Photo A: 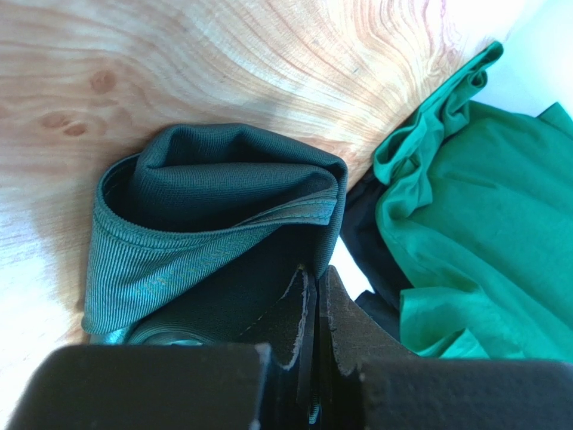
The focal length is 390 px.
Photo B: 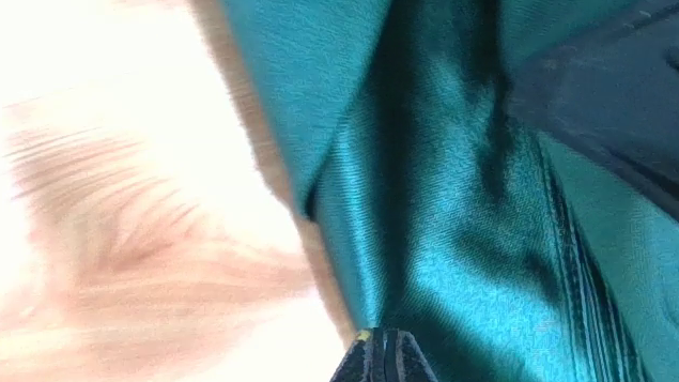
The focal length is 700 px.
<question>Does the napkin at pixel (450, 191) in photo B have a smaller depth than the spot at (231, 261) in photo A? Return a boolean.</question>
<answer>false</answer>
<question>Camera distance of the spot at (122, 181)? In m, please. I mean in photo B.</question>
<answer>0.149</answer>
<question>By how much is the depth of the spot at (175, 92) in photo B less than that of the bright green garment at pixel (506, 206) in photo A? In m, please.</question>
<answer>0.364</answer>
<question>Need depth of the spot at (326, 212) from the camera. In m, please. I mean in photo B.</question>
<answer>0.160</answer>
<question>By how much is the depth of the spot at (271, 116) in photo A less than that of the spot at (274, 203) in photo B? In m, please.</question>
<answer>0.022</answer>
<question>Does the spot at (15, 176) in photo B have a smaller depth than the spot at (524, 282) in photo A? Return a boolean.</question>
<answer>true</answer>
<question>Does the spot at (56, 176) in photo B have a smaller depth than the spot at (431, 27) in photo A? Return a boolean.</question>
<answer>true</answer>
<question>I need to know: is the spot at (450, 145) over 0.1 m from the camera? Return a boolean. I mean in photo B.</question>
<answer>true</answer>
